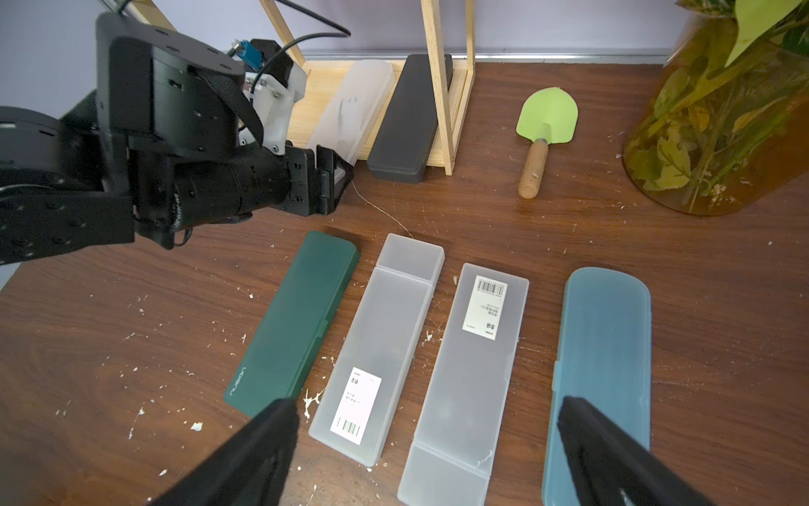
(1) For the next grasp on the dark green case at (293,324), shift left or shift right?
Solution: left
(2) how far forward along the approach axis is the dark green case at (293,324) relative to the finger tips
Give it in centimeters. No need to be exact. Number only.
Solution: 20
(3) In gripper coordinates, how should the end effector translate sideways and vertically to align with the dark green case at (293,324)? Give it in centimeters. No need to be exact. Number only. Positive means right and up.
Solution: (-14, -13)
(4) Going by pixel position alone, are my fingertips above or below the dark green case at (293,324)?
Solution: below
